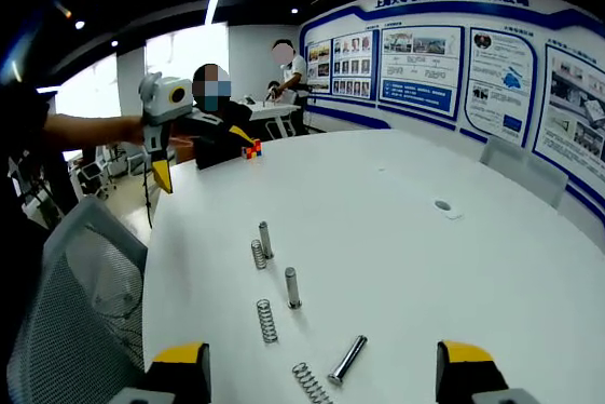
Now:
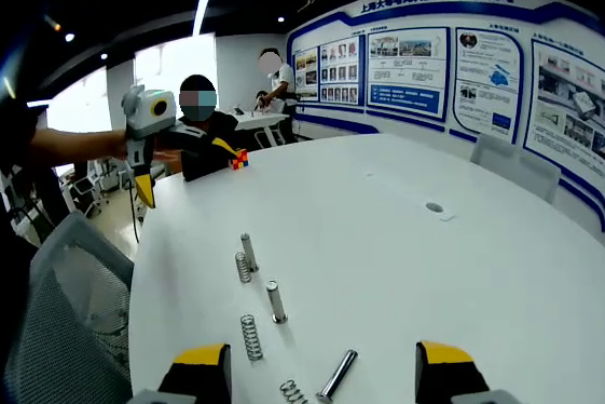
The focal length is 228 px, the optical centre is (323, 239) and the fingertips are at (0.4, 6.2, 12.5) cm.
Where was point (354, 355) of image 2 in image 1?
[364, 340]
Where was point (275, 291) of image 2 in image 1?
[293, 277]
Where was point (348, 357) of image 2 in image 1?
[358, 342]
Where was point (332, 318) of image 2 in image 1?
[344, 305]
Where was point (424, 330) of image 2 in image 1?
[431, 322]
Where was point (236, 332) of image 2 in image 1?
[252, 316]
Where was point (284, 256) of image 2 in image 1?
[298, 244]
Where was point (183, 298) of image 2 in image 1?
[198, 283]
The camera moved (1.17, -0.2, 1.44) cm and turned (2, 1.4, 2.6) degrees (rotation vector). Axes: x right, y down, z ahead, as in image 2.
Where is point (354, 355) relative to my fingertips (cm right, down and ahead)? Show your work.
Match in image 1: (364, 340)
Lens distortion: large, but it has little effect on this depth
With the camera's turn undone = (364, 340) rotated by (-2, -1.4, -2.6) degrees = (364, 347)
Disparity in x = 364 - 354 = 10 px
Pixels from centre = 364 - 323 = 41 px
Depth = (focal length * move right - pixels from centre * move ahead) / disparity = (228 * 1.17 - 41 * 1.44) / 10 = (266.76 - 59.04) / 10 = 207.72 / 10 = 20.8 cm
Right of the camera ~ 3.1 cm
Down from the camera ~ 11.7 cm
From the fingertips = (right, down, depth) - fingertips = (3.1, 11.7, 20.8) - (0.4, 6.2, 12.5) = (2.7, 5.5, 8.3) cm
Is that point where the fingertips would close? no
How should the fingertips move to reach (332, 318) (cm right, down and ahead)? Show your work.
Match in image 1: (344, 305)
Lens distortion: small
With the camera's turn undone = (344, 305) rotated by (-2, -1.4, -2.6) degrees = (342, 313)
Disparity in x = 342 - 332 = 10 px
Pixels from centre = 342 - 323 = 19 px
Depth = (focal length * move right - pixels from centre * move ahead) / disparity = (228 * 1.17 - 19 * 1.44) / 10 = (266.76 - 27.36) / 10 = 239.4 / 10 = 23.9 cm
Right of the camera ~ 1.0 cm
Down from the camera ~ 8.7 cm
From the fingertips = (right, down, depth) - fingertips = (1.0, 8.7, 23.9) - (0.4, 6.2, 12.5) = (0.6, 2.5, 11.4) cm
Is that point where the fingertips would close? no
